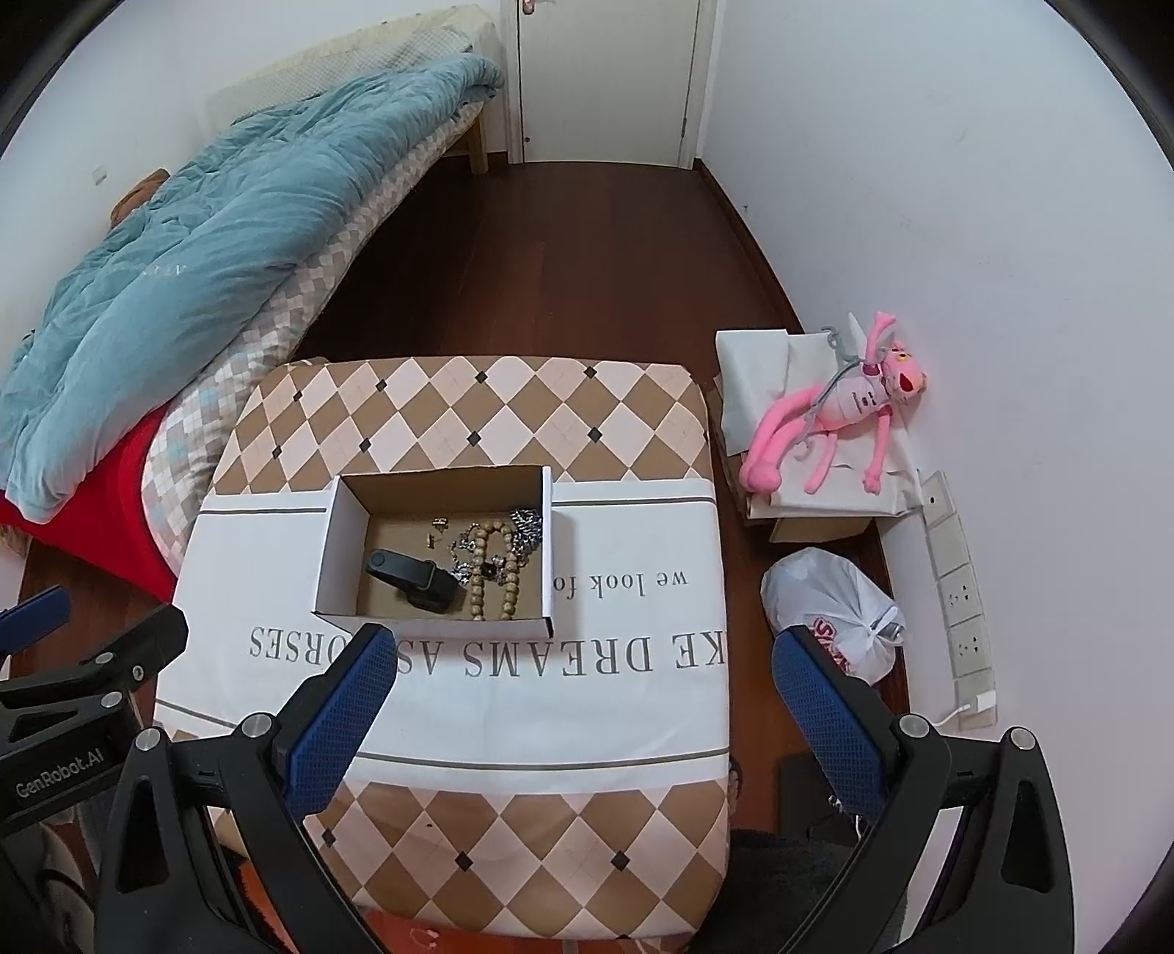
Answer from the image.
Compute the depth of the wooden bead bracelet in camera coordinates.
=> 38.8 centimetres.
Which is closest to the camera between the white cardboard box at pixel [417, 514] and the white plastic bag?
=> The white cardboard box.
